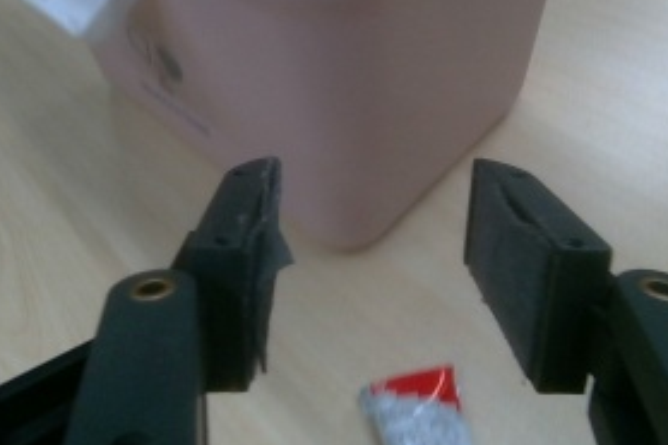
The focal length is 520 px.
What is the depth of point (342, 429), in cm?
17.9
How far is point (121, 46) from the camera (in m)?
0.258
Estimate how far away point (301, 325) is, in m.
0.206
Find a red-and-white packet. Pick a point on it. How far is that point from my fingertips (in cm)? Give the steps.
Where the fingertips would meet: pixel (367, 194), depth ≈ 11.2 cm
Red-and-white packet: pixel (414, 414), depth ≈ 16.9 cm
Ahead = object depth - fingertip depth = 16.9 - 11.2 = 5.7 cm
Right of the fingertips ≈ 2.0 cm
Down from the fingertips ≈ 7.5 cm
Total distance = √(ahead² + right² + down²) = √(5.7² + 2.0² + 7.5²) = 9.6 cm
